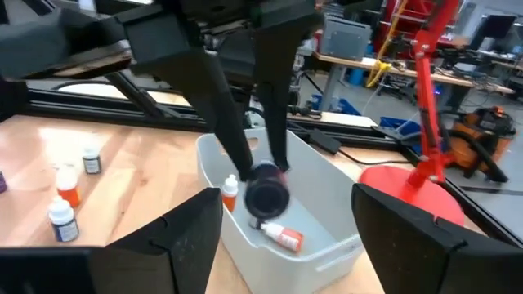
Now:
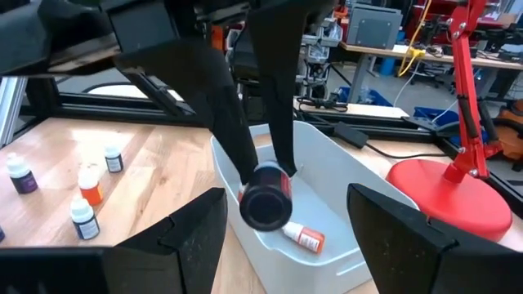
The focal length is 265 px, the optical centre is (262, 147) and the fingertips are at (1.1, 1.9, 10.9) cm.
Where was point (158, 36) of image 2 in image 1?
[170, 46]
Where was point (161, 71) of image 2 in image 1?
[173, 77]
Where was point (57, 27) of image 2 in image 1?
[74, 36]
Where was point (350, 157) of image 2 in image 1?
[327, 162]
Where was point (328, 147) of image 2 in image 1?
[306, 152]
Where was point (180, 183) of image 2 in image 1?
[161, 185]
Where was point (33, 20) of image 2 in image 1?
[54, 30]
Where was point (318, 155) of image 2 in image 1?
[296, 160]
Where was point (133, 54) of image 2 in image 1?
[151, 62]
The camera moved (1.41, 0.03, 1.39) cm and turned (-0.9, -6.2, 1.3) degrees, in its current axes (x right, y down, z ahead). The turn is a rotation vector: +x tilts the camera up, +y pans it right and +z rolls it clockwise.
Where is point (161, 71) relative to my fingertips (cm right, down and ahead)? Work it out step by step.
Match in image 1: (173, 77)
Lens distortion: small
Corrected for the turn = (173, 77) rotated by (0.9, 6.2, -1.3) degrees = (202, 76)
Shift in x = 202 − 161 = 41 px
Pixels from centre = 202 − 262 = -60 px
Depth = (focal length × move right − pixels from centre × move ahead) / shift = (265 × 1.41 − (-60) × 1.39) / 41 = (373.65 − (-83.4)) / 41 = 457.05 / 41 = 11.1 cm
Right of the camera = (x − centre x) × depth / focal length = (161 − 262) × 11.1 / 265 = -4.2 cm
Down from the camera = (y − centre y) × depth / focal length = (71 − 147) × 11.1 / 265 = -3.2 cm
Offset = (right, down, depth) − fingertips = (-4.2, -3.2, 11.1) − (1.1, 1.9, 10.9) = (-5.3, -5.1, 0.2) cm
Would the fingertips close on that exact spot? no
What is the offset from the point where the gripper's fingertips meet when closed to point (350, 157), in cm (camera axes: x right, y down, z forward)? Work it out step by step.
Match in image 1: (327, 162)
Lens distortion: small
Corrected for the turn = (327, 162) rotated by (0.9, 6.2, -1.3) degrees = (359, 156)
Shift in x = 359 − 350 = 9 px, too small to triangulate
Estimated depth ≈ 29.2 cm
Right of the camera = (x − centre x) × depth / focal length = (350 − 262) × 29.2 / 265 = 9.7 cm
Down from the camera = (y − centre y) × depth / focal length = (157 − 147) × 29.2 / 265 = 1.1 cm
Offset = (right, down, depth) − fingertips = (9.7, 1.1, 29.2) − (1.1, 1.9, 10.9) = (8.6, -0.8, 18.3) cm
Would the fingertips close on that exact spot? no
